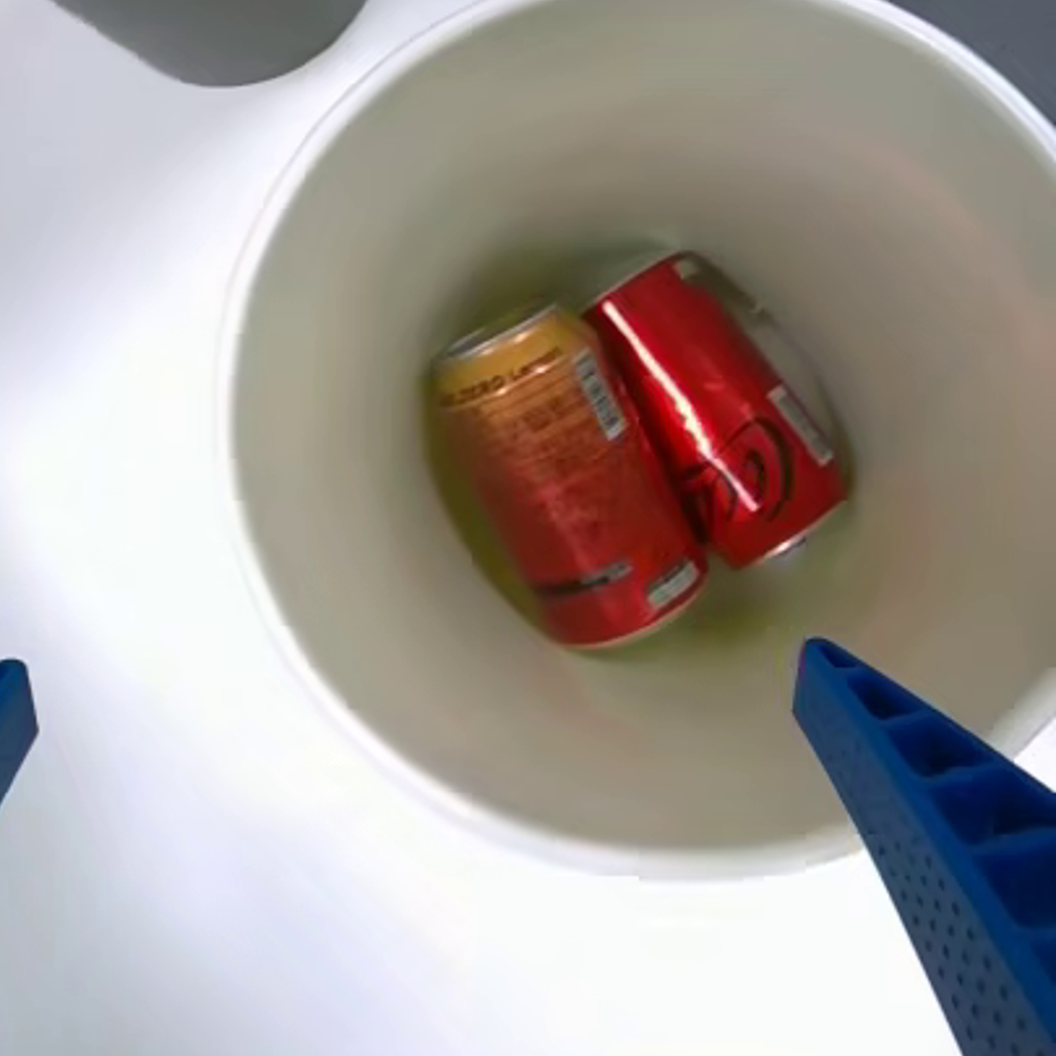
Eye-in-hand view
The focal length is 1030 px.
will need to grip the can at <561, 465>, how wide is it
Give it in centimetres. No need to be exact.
Approx. 6 cm
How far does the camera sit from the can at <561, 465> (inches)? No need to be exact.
Approx. 14 in
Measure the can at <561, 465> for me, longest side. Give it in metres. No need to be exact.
Approx. 0.12 m
